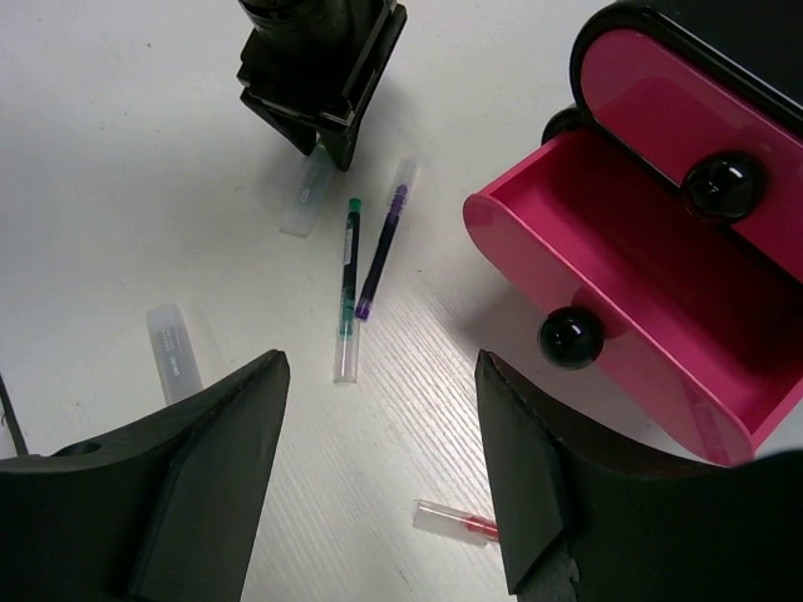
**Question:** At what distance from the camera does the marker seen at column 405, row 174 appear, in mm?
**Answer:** About 393 mm from the camera.

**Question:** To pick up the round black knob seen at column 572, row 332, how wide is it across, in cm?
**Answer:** Something like 3.0 cm.

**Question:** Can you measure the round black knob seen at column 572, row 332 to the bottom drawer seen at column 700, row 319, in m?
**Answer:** The distance is about 0.088 m.

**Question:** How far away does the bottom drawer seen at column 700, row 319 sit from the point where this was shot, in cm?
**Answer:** Around 26.2 cm.

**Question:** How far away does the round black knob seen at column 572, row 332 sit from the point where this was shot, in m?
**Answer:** Close to 0.229 m.

